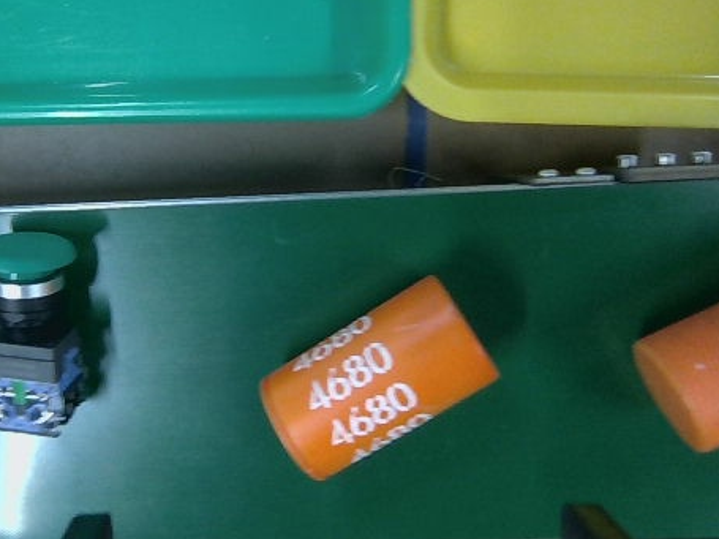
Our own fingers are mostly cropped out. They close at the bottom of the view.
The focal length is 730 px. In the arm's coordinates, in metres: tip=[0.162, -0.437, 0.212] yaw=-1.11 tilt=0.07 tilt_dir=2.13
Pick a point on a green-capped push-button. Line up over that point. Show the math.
Green-capped push-button: at (19, 256)
Where the gripper would land: (334, 392)
Offset right in the picture ≈ -0.124 m
Offset up in the picture ≈ 0.048 m
Picture right, in the arm's axes = (cos(yaw), sin(yaw)) = (cos(-1.11), sin(-1.11)) = (0.445, -0.896)
Picture up, in the arm's axes = (-sin(yaw), cos(yaw)) = (0.896, 0.445)
Move = offset right × picture right + offset up × picture up = -0.124 × (0.445, -0.896) + 0.048 × (0.896, 0.445) = (-0.012, 0.132) m
Target = tip + move = (0.162, -0.437) + (-0.012, 0.132) = (0.150, -0.305) m
Length of the move = √((-0.012)² + 0.132²) = 0.133 m
Lined up already (within 0.02 m)? 0.133 ≥ 0.02, so no
